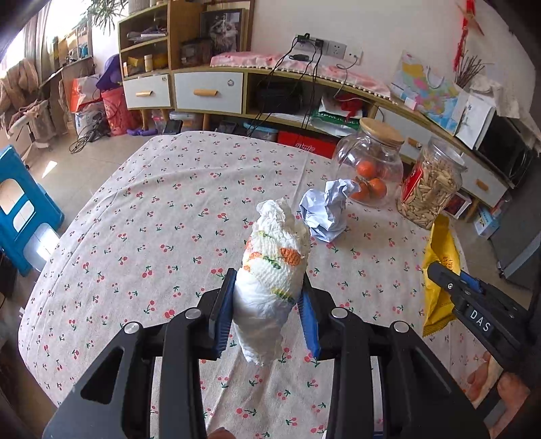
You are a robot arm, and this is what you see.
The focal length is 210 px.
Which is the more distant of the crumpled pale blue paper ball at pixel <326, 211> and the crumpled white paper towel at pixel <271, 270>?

The crumpled pale blue paper ball is the farther one.

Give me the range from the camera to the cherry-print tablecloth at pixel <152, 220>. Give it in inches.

Roughly 11in.

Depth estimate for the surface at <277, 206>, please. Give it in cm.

Estimated at 11cm.

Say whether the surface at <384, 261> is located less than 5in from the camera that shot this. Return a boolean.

false

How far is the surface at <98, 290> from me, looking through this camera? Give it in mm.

Maybe 195mm.

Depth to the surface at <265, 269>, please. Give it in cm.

Roughly 10cm from the viewpoint.

